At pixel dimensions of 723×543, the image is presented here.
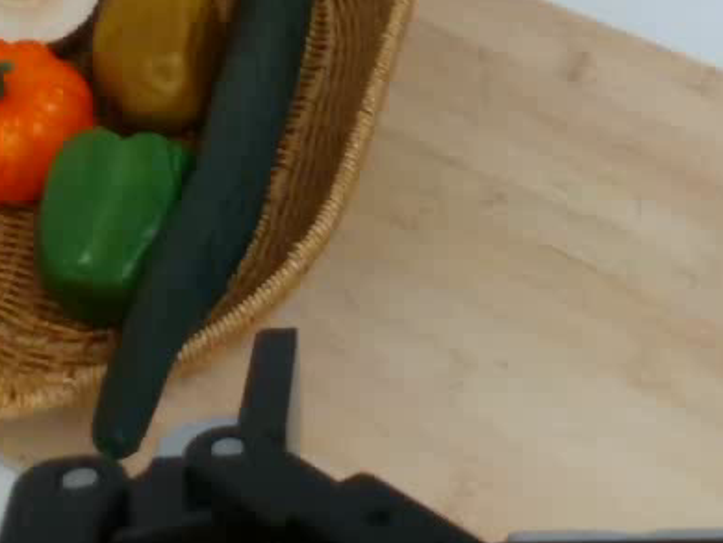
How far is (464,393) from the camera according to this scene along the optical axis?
513 mm

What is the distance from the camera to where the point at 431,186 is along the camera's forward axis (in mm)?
566

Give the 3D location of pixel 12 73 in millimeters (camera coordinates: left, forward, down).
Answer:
(164, 527, -94)

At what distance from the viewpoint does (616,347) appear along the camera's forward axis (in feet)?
1.716

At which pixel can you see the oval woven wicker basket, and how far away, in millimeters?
(369, 63), 558 millimeters

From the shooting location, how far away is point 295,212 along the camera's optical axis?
548 millimetres

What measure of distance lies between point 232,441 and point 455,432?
37.4cm

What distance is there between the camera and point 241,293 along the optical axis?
522 mm

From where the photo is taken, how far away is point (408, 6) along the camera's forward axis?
0.525m

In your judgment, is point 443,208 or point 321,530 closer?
point 321,530

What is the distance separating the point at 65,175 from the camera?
0.490 meters

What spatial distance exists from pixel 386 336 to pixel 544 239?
0.093m

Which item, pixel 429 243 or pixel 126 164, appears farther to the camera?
pixel 429 243

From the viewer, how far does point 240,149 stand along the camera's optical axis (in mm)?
491

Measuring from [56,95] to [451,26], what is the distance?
0.720 feet

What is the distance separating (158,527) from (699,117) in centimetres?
51.0

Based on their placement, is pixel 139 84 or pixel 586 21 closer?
pixel 139 84

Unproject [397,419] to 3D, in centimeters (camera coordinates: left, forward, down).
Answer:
(-1.6, 50.7, 6.7)
